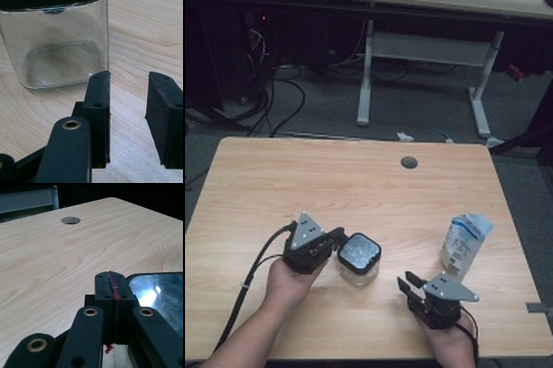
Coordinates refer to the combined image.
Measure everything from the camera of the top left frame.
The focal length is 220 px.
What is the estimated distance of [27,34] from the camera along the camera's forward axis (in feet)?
0.45

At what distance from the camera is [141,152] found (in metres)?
0.14

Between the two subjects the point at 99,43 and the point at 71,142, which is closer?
the point at 71,142

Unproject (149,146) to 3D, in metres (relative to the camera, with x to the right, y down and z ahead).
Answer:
(0.037, 0.035, 0.138)

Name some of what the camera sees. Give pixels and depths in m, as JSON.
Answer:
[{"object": "jar", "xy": [48, 26], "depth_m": 0.134}]

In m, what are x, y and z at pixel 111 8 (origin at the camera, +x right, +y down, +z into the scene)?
(0.026, -0.103, 0.268)

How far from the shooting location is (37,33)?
136mm

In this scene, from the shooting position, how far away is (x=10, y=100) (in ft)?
0.57

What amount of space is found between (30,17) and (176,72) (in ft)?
0.41

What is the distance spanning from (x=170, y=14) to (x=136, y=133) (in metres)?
0.17

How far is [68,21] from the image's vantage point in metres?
0.13

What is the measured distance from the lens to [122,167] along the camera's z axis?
13.1cm

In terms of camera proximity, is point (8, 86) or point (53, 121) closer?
point (53, 121)

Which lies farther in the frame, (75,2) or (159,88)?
(75,2)

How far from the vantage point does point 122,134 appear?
146mm

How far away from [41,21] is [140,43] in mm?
116

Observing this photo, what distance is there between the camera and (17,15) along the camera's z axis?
0.13 metres

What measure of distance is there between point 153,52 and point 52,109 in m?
0.11
